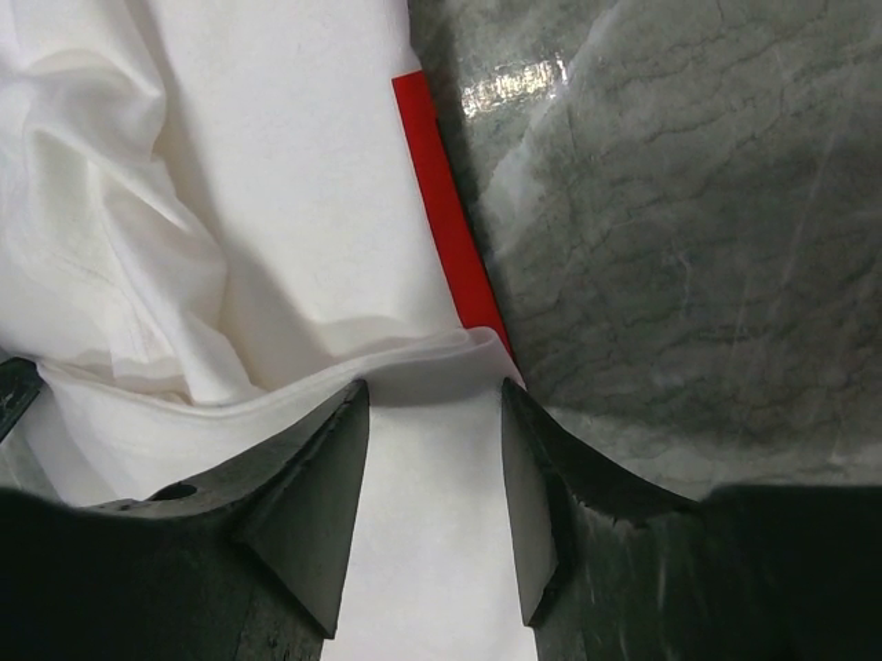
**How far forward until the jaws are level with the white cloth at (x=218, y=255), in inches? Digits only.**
1.5

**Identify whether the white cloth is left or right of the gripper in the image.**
left

